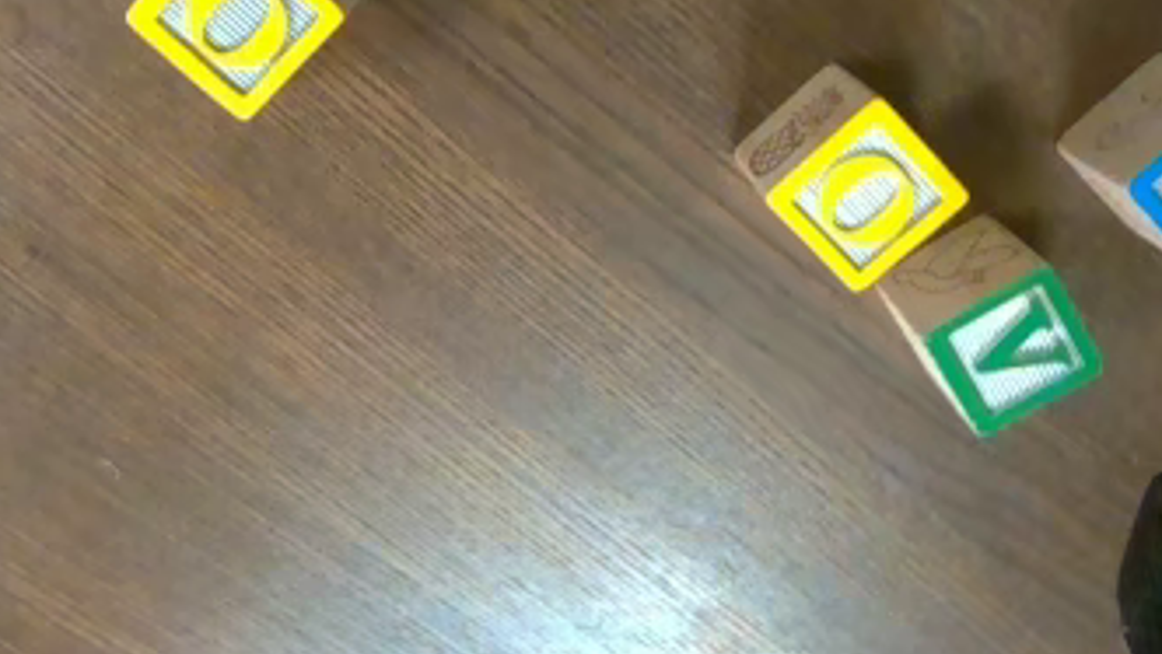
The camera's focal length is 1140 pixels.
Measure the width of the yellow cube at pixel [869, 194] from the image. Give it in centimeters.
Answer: 4.0 centimeters
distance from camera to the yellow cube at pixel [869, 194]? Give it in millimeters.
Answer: 225 millimeters
